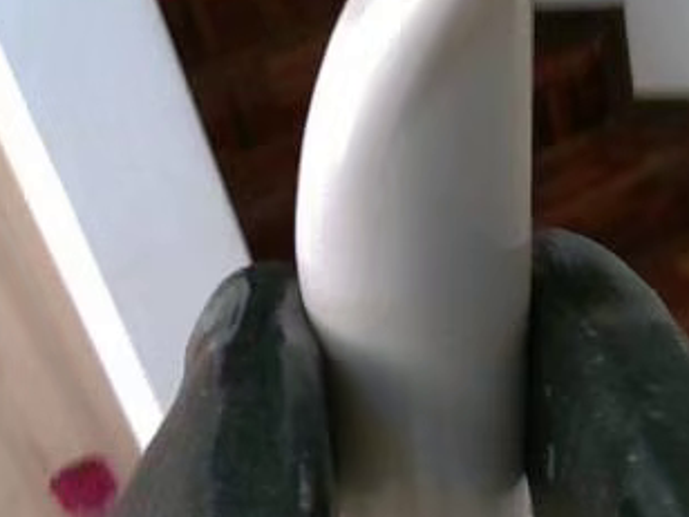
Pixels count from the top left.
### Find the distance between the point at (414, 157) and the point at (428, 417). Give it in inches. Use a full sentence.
The vector from the point at (414, 157) to the point at (428, 417) has a length of 1.0 inches.

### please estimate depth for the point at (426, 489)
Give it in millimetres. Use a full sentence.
In this image, the depth of the point at (426, 489) is roughly 86 millimetres.

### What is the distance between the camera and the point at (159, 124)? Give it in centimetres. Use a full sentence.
The point at (159, 124) sits 83.1 centimetres from the camera.

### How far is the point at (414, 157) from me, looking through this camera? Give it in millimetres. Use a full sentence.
Relative to the camera, the point at (414, 157) sits at a depth of 69 millimetres.

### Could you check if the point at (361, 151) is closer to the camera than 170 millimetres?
yep

